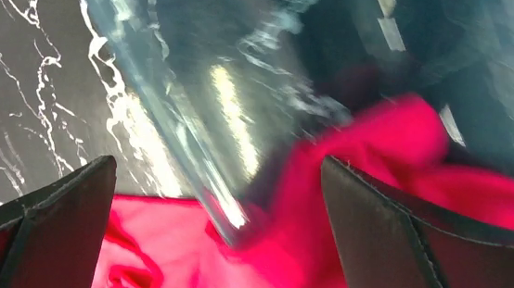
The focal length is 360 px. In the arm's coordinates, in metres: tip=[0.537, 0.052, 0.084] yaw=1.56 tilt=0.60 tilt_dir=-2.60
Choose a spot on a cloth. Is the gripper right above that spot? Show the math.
Cloth: pixel (168, 278)
Where the gripper would land: (259, 108)
Gap right in the image ≈ -0.071 m
Gap up in the image ≈ -0.155 m
Image right, in the arm's axes = (cos(yaw), sin(yaw)) = (cos(1.56), sin(1.56)) = (0.011, 1.000)
Image up, in the arm's axes = (-sin(yaw), cos(yaw)) = (-1.000, 0.011)
Move = gap right × image right + gap up × image up = -0.071 × (0.011, 1.000) + (-0.155) × (-1.000, 0.011) = (0.154, -0.073) m
Goal = tip + move = (0.537, 0.052) + (0.154, -0.073) = (0.691, -0.021) m
Length of the move = √(0.154² + (-0.073)²) = 0.170 m
Lined up (within 0.02 m)? 0.170 ≥ 0.02, so no
